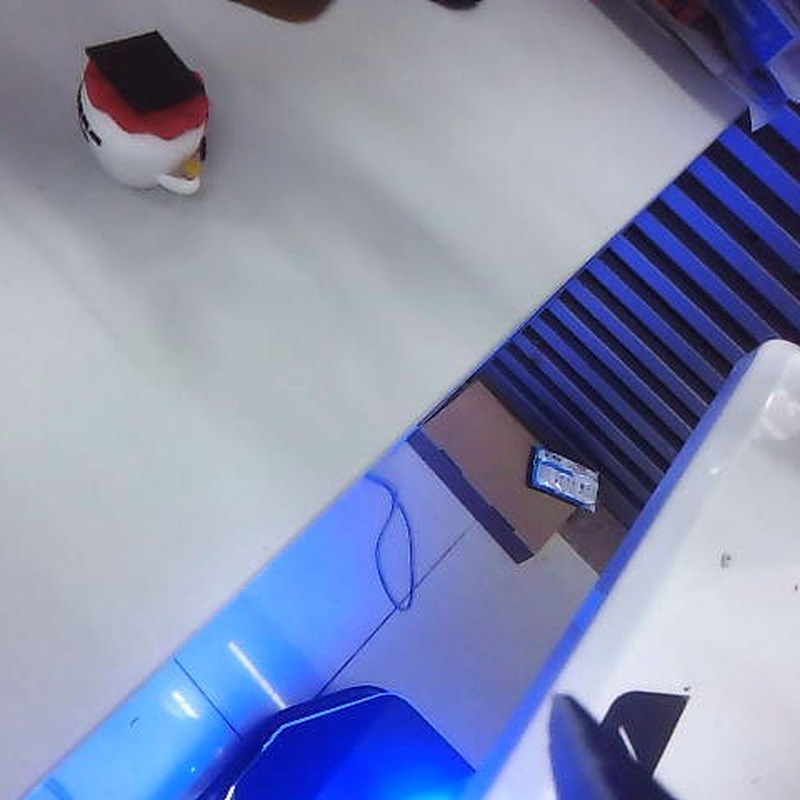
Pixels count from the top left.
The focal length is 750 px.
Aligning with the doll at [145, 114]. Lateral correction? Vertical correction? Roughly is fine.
left: 7 cm and up: 3 cm

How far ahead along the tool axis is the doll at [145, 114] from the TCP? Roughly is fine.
26 cm

